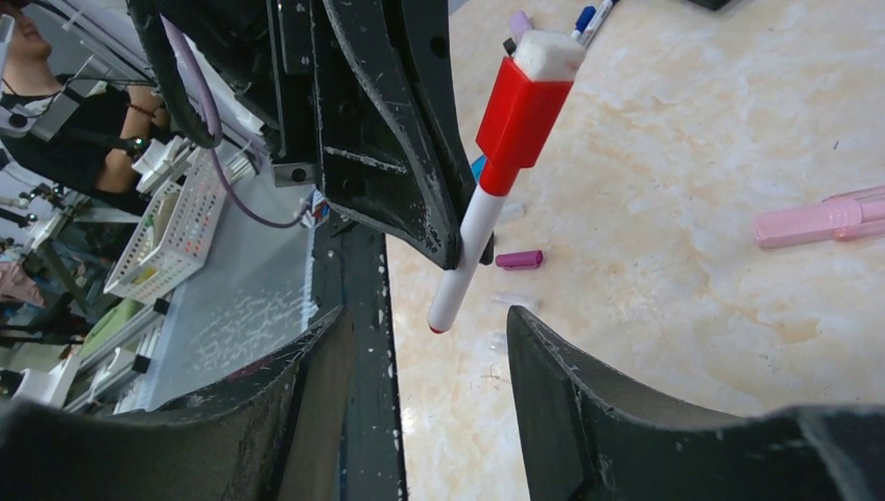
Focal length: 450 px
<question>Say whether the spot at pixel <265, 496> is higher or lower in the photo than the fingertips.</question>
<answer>Lower.</answer>
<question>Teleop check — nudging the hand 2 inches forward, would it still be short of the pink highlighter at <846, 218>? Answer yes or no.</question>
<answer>Yes.</answer>
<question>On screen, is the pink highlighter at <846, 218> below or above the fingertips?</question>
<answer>Above.</answer>
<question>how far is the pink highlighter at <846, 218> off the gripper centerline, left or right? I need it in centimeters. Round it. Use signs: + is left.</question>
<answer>-23</answer>
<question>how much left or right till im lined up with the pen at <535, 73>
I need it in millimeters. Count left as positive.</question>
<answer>-23</answer>
